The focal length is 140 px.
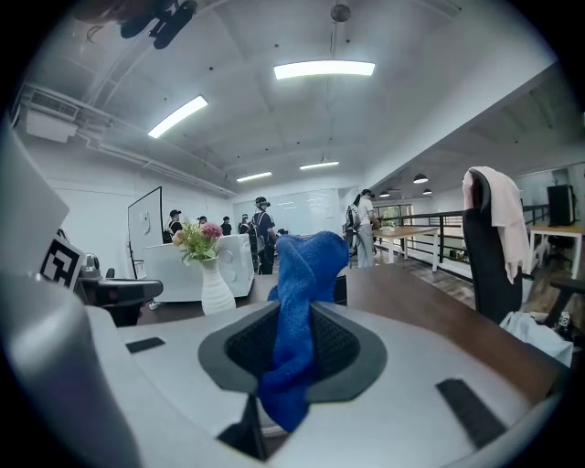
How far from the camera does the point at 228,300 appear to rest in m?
0.37

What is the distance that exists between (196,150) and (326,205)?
4.86 meters

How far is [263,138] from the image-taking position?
11.731ft

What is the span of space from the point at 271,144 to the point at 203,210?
3.06 metres

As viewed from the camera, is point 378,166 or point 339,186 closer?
point 378,166

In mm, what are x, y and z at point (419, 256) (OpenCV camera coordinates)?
(2810, 525, 2455)

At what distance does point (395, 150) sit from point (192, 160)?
5570 mm

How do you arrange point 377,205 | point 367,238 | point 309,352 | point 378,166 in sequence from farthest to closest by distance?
point 377,205
point 378,166
point 367,238
point 309,352

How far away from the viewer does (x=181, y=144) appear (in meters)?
2.89

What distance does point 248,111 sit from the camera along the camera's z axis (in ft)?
8.17

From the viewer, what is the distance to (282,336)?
0.297 feet

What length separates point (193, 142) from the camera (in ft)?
9.74

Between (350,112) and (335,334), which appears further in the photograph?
(350,112)

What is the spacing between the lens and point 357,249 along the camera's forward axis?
2.54 m

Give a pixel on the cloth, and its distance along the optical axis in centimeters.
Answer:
[306, 265], 10.8 centimeters

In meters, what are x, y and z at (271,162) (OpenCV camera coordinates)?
(-0.874, -2.678, 4.832)

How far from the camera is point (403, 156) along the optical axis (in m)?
2.43

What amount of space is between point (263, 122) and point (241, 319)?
4120 mm
